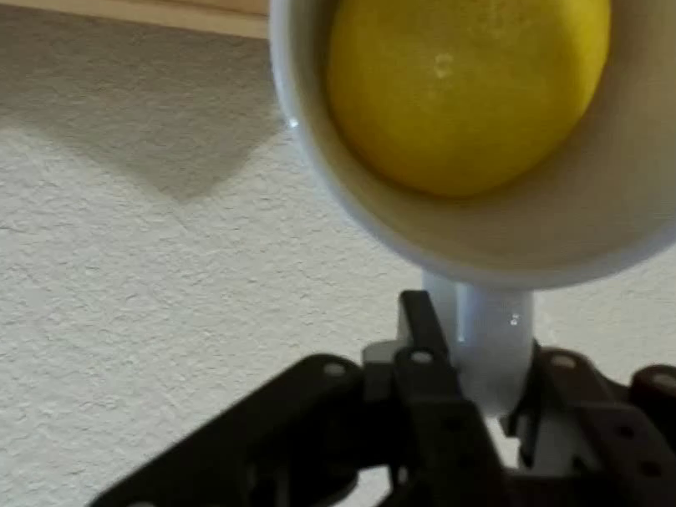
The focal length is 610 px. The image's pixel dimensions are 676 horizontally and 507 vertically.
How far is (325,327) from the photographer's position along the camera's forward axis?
436 mm

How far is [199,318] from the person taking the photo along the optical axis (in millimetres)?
412

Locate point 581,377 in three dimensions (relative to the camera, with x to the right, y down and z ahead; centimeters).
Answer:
(4.9, 2.5, 12.1)

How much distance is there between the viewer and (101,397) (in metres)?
0.38

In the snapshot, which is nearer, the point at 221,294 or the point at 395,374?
the point at 395,374

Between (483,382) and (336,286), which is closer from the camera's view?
(483,382)

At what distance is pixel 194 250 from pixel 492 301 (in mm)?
319

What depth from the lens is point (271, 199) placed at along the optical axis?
0.43m

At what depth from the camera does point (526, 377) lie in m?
0.13

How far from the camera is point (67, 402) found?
36.7 cm

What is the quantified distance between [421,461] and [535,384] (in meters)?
0.05

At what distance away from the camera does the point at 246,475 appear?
0.09 m

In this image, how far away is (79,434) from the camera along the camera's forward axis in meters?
0.36

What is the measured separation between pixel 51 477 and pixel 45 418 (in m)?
0.03

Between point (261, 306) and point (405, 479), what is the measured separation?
333 millimetres

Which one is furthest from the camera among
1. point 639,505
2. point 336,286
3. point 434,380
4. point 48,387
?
point 336,286

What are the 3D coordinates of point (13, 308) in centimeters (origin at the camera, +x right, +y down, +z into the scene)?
(-19.2, 3.3, 36.9)

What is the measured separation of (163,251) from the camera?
41.3 cm

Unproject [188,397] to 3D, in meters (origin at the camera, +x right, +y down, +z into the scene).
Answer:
(-0.096, 0.093, 0.396)

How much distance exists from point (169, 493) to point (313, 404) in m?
0.03

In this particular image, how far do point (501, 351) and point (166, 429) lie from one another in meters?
0.30

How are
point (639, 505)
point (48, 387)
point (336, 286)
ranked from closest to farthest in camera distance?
point (639, 505), point (48, 387), point (336, 286)

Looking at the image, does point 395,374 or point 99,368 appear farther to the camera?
point 99,368
